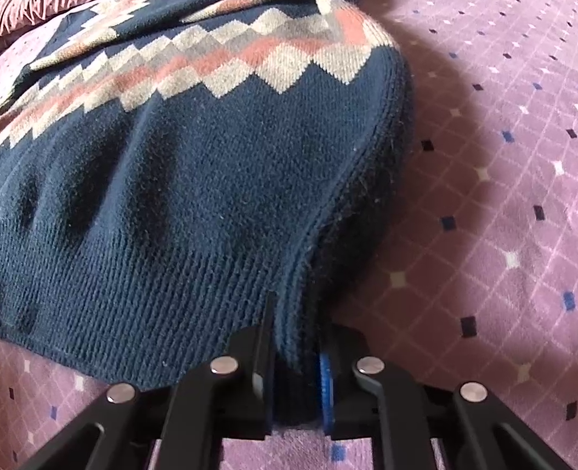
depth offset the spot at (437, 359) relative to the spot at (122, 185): -60 mm
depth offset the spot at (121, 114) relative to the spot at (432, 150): 59 mm
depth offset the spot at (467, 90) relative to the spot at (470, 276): 57 mm
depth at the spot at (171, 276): 145 mm
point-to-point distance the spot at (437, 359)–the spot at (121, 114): 257 mm
